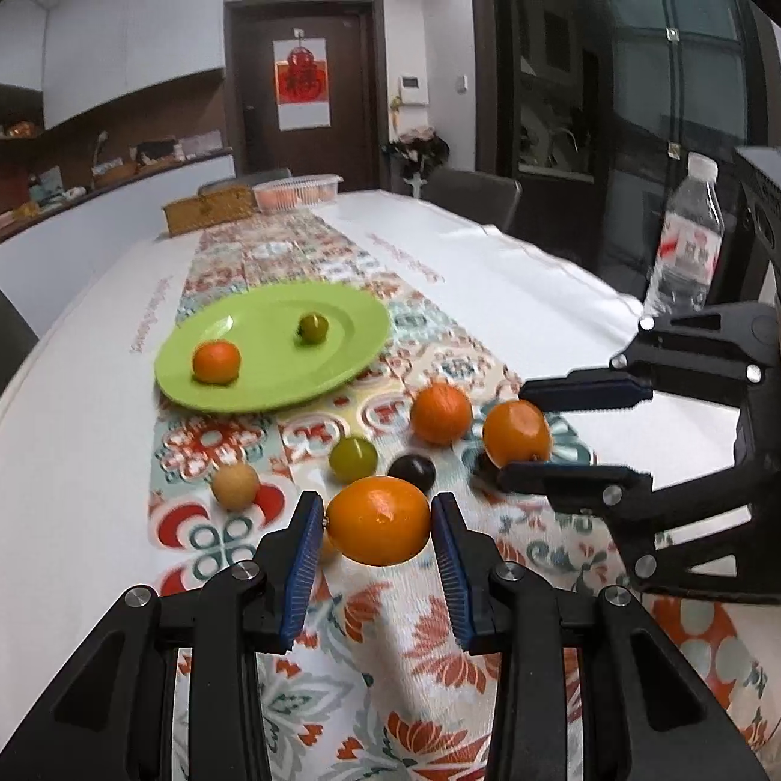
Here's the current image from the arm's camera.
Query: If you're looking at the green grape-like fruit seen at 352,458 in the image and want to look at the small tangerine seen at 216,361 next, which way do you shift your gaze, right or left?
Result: Left
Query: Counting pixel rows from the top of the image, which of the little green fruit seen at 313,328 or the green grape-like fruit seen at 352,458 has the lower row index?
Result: The little green fruit
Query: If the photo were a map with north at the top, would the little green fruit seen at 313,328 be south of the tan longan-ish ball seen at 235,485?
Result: No
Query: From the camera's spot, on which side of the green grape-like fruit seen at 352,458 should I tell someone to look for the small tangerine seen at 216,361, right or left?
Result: Left
